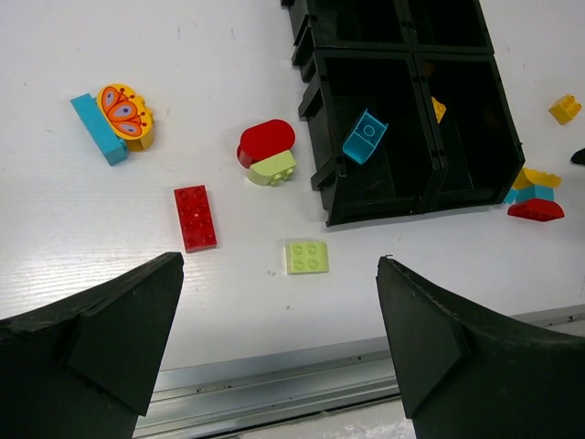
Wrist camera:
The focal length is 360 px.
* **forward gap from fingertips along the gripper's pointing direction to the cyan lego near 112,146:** 7.5 inches
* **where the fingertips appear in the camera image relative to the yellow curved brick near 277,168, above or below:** Below
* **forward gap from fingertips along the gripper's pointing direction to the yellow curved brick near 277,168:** 8.0 inches
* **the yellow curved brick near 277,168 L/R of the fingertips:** Left
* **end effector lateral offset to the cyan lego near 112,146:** Left: 6.6 inches
